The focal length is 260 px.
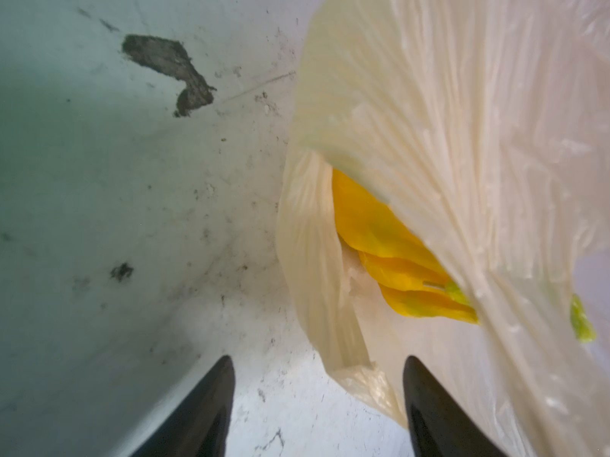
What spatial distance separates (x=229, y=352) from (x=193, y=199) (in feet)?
0.211

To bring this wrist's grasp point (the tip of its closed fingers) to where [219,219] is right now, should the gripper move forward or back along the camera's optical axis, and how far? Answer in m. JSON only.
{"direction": "forward", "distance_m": 0.021}

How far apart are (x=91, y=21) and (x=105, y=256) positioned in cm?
7.1

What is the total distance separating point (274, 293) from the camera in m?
0.136

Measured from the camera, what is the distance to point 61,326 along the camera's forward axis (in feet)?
0.261

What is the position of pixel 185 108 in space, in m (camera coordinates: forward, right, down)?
(0.107, -0.048, -0.046)

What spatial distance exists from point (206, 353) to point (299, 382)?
62 mm

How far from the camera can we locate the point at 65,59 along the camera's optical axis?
0.082m

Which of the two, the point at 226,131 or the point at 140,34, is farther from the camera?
the point at 226,131

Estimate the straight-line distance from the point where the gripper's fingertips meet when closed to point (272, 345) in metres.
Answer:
0.045

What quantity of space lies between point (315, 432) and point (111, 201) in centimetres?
15.5

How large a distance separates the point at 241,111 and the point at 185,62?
0.028 metres

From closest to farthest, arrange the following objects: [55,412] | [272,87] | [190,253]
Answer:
1. [55,412]
2. [190,253]
3. [272,87]

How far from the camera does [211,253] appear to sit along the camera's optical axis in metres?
0.113

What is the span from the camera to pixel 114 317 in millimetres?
89

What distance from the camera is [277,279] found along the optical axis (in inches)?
5.42

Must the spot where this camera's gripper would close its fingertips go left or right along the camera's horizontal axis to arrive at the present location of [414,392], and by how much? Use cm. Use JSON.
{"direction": "right", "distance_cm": 3.0}

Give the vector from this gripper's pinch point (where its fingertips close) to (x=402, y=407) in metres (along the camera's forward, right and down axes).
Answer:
(0.034, 0.044, 0.035)

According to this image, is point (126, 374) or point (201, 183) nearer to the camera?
point (126, 374)

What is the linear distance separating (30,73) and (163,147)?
0.118 feet

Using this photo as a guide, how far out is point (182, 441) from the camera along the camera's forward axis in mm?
63

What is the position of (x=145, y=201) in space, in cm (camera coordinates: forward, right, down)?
(9.6, -5.7, -0.9)

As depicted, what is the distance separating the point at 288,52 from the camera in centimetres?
14.8

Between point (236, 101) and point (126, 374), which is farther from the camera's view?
point (236, 101)

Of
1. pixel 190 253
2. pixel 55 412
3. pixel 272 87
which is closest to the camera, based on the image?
pixel 55 412

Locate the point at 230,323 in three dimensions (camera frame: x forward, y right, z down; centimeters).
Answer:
(11.8, -3.3, 3.9)

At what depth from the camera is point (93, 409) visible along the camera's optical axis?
8.4 cm
